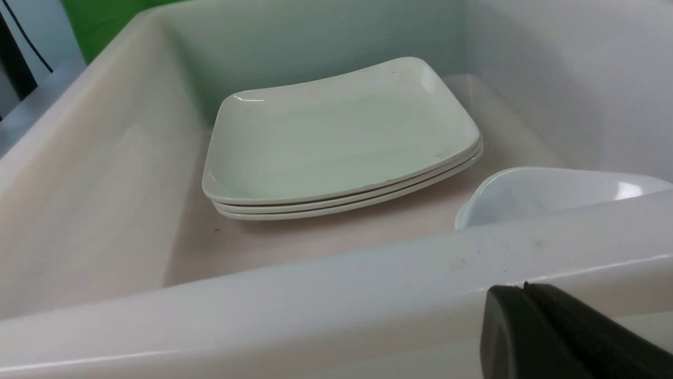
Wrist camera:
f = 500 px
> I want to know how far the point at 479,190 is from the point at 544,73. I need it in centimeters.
17.2 cm
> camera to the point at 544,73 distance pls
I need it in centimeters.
43.3 cm
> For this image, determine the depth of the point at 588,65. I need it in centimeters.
36.9 cm
